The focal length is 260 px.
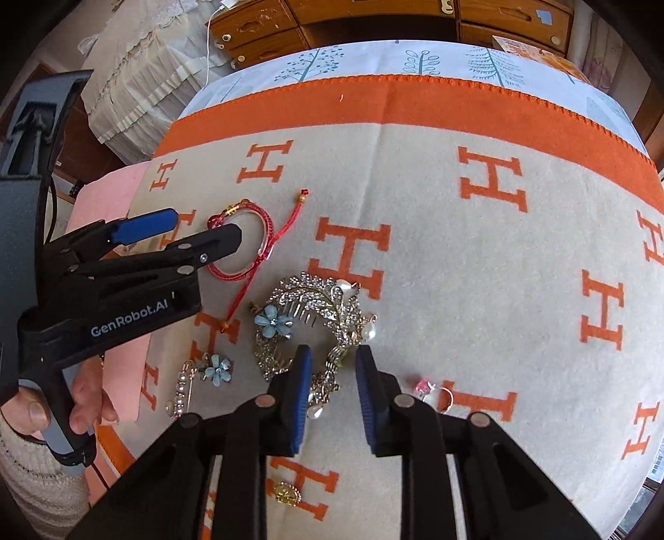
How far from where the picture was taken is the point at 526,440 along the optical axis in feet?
0.296

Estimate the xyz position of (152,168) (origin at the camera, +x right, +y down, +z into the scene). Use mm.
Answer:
(-258, -168, 267)

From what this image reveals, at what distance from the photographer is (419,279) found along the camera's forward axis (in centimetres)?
13.1

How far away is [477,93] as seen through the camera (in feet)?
0.465

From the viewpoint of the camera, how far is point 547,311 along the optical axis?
0.103 m

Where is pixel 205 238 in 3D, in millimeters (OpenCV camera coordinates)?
(-70, -26, 124)

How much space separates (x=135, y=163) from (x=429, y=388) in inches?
94.49

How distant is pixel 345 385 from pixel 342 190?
0.119m

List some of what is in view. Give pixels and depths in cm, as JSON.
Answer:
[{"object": "silver hair comb", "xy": [315, 303], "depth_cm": 13.5}]

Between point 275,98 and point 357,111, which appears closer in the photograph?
point 357,111

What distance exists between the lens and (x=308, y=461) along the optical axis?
0.126m

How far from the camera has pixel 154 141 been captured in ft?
3.573

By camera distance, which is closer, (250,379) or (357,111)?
(250,379)

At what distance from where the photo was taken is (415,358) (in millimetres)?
123

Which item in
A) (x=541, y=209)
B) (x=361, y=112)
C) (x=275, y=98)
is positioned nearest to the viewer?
(x=541, y=209)

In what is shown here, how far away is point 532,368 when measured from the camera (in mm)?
100

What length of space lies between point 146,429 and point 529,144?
41.8 cm

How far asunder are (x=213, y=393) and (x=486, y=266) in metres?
0.193
